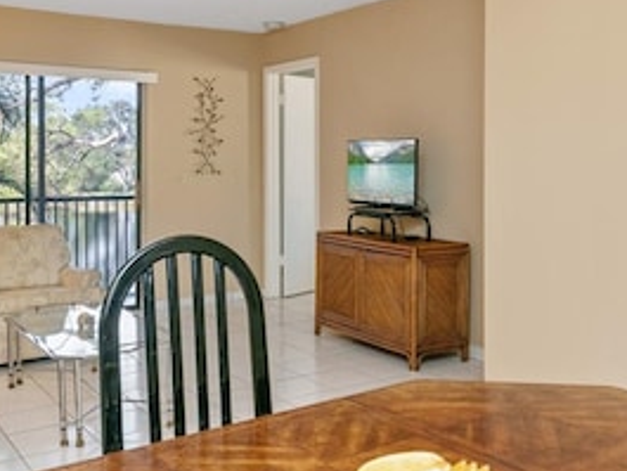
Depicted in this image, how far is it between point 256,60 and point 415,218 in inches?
96.9

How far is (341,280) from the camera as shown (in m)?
5.39

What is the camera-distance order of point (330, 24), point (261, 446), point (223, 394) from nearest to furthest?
1. point (261, 446)
2. point (223, 394)
3. point (330, 24)

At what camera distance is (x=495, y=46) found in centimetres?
364

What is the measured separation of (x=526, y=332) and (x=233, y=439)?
2389 millimetres

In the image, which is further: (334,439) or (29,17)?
(29,17)

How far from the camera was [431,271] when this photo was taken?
15.7 ft

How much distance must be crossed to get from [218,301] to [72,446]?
2.13 metres

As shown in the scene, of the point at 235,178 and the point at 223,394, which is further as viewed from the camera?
the point at 235,178

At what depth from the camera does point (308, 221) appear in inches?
286

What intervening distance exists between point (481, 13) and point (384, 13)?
3.28ft

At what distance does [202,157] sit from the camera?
6628 millimetres

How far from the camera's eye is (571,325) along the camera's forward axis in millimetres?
3415

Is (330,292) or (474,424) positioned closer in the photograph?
(474,424)

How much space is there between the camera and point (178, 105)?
6.46 meters

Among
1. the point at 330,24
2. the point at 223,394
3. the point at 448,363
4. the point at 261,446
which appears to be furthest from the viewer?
the point at 330,24

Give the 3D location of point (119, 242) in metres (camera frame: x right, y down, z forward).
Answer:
(-1.74, 0.04, 7.01)

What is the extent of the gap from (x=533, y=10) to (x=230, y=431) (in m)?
2.62

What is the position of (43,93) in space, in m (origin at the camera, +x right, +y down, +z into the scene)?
(-2.28, -1.22, 6.51)

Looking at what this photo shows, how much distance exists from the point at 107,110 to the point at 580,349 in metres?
4.75

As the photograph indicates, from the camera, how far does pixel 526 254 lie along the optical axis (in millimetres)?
3608

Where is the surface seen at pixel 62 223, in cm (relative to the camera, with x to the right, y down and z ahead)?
(-217, -12, 677)

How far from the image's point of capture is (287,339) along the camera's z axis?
18.5 feet
